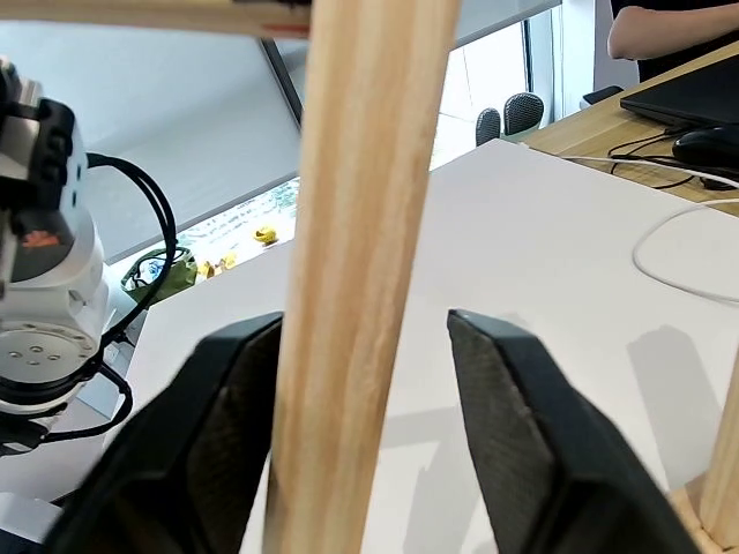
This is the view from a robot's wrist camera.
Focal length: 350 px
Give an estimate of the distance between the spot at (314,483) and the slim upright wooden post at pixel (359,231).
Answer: ~5.4 cm.
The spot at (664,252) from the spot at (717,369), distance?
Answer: ~13.2 cm.
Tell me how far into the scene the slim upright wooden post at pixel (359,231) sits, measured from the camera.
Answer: ~6.3 cm.
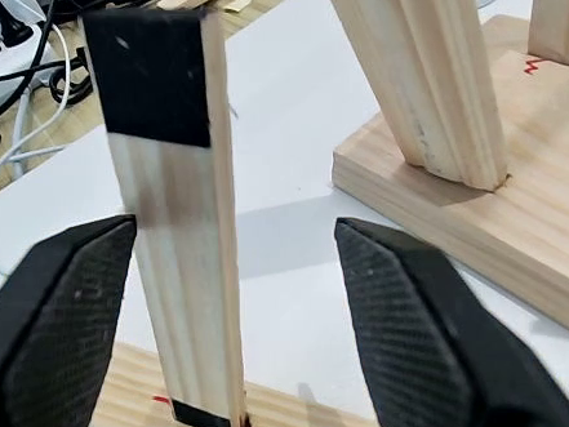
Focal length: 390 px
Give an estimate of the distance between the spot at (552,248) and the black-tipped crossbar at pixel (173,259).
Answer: ~13.3 cm.
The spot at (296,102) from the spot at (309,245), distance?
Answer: ~11.7 cm.
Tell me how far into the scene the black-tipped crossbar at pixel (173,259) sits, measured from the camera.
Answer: ~9.9 cm.
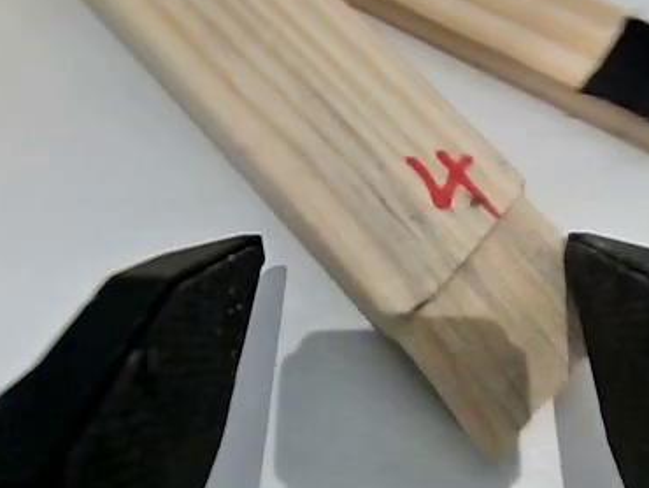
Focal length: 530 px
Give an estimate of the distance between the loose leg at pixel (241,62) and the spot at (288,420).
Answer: ~7.2 cm.
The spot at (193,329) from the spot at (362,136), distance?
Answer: ~4.7 cm.
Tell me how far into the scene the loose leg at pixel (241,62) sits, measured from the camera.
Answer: ~11.2 cm.
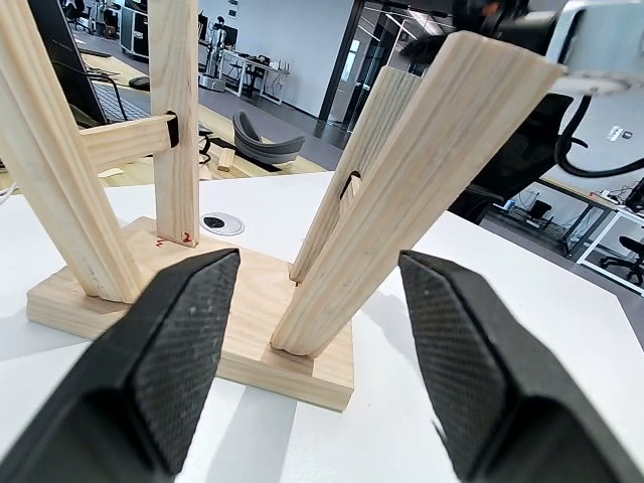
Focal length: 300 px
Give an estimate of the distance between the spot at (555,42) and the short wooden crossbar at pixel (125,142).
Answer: ~32.1 cm.
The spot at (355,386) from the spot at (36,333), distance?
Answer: ~23.4 cm.
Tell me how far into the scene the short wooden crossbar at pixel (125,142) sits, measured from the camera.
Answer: ~19.3 cm.
